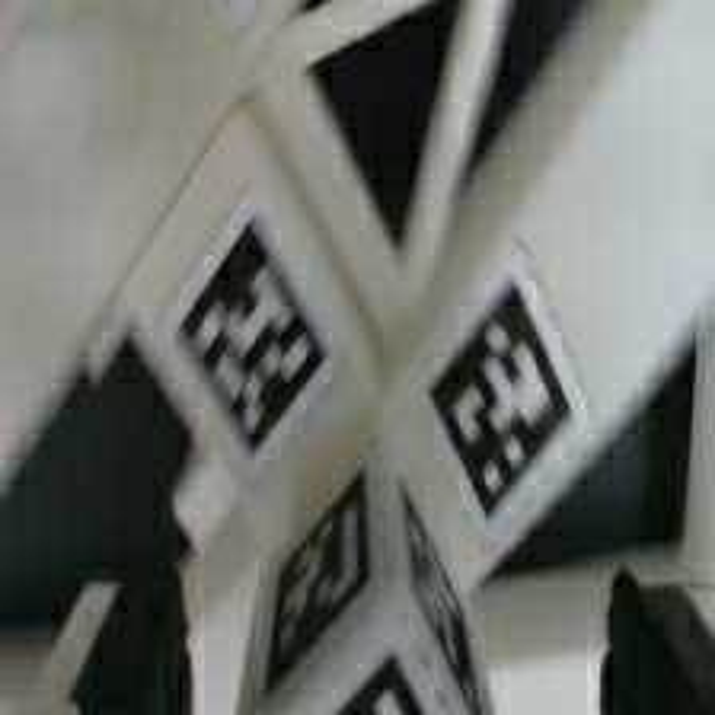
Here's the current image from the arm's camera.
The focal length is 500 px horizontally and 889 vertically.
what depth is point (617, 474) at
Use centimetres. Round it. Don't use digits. twenty-one centimetres
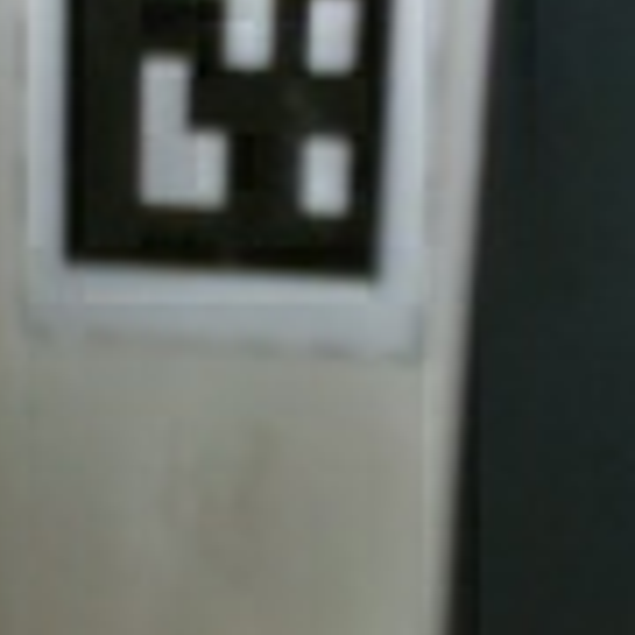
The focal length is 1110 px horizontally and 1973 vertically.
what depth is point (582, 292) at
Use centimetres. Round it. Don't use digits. eighteen centimetres
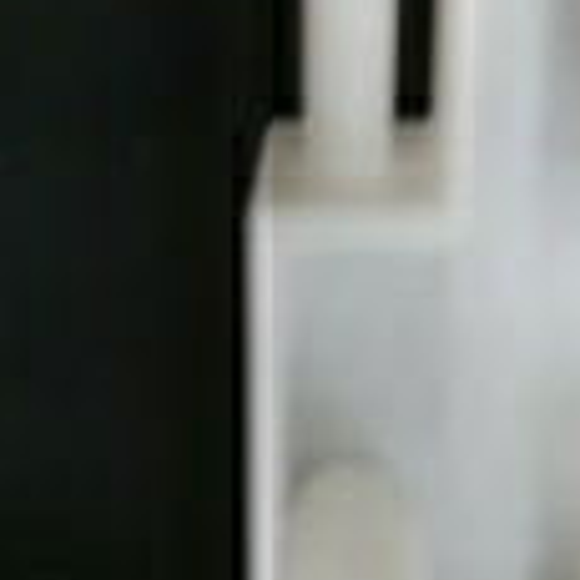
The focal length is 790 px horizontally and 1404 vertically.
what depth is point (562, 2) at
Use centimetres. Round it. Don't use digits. fourteen centimetres
